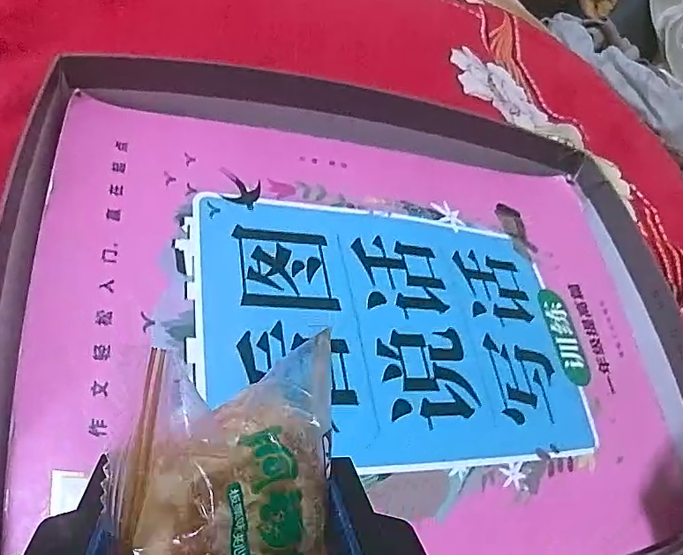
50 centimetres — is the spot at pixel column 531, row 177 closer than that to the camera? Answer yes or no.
yes
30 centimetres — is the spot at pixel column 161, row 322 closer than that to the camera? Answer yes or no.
yes
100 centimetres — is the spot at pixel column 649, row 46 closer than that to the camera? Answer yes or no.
no
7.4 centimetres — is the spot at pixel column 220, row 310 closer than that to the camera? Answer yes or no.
no
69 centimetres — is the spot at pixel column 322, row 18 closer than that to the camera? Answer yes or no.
yes
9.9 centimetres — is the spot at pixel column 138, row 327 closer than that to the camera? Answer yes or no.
no
